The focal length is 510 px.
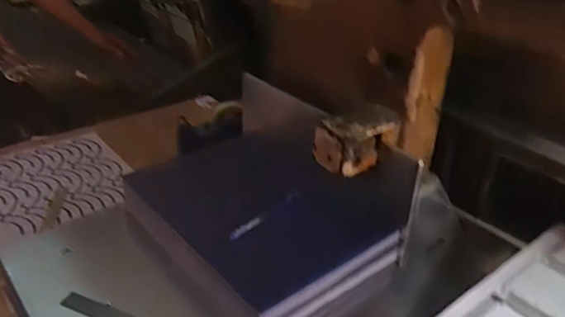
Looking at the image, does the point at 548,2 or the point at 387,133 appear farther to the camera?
the point at 387,133

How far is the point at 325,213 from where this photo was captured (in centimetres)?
91.2

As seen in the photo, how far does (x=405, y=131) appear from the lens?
0.676 meters

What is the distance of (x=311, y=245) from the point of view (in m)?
0.883

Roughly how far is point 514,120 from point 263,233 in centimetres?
39.2

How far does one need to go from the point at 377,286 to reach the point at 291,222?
188 mm

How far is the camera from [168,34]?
5.146 ft

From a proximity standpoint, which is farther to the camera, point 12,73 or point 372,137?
point 12,73

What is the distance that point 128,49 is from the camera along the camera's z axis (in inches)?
55.78

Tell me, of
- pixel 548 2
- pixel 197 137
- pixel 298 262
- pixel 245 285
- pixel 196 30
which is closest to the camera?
pixel 548 2

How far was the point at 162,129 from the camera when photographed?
1059 mm

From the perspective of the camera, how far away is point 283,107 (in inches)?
33.71

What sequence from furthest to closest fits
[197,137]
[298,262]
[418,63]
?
[197,137] → [298,262] → [418,63]

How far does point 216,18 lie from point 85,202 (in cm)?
65.8

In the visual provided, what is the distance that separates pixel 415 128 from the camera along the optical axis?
683mm

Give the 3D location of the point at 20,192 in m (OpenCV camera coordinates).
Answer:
(-0.450, 0.059, 0.881)

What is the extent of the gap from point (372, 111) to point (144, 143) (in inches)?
20.94

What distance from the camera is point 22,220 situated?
82.3 cm

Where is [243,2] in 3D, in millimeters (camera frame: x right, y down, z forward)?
(-100, -398, 1312)

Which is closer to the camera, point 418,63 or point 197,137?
point 418,63

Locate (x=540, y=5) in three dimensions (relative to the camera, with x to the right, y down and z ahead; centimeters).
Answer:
(26.1, -15.5, 51.9)

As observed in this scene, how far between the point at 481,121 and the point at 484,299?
0.806 ft

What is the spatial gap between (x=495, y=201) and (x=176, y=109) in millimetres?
655
